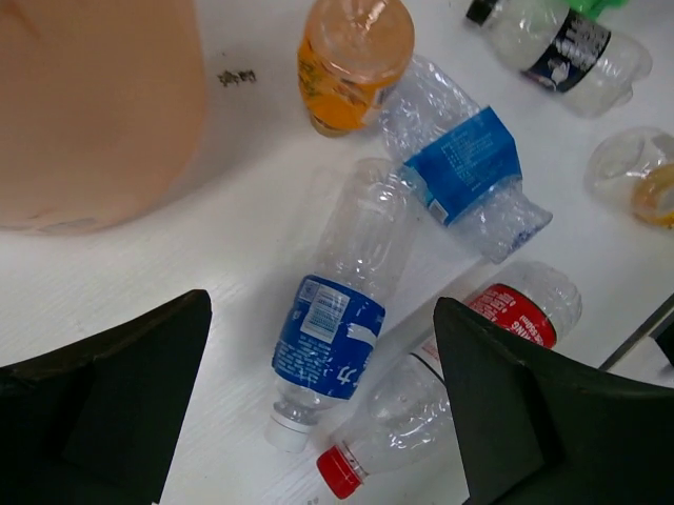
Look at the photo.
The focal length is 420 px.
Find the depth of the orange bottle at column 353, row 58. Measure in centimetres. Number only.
22.5

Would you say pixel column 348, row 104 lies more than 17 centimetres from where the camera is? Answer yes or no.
yes

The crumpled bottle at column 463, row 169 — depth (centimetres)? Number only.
31.8

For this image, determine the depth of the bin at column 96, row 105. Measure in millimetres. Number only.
175

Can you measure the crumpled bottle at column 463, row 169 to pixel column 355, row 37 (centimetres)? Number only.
13.9

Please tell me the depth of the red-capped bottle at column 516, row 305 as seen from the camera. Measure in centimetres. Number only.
29.5

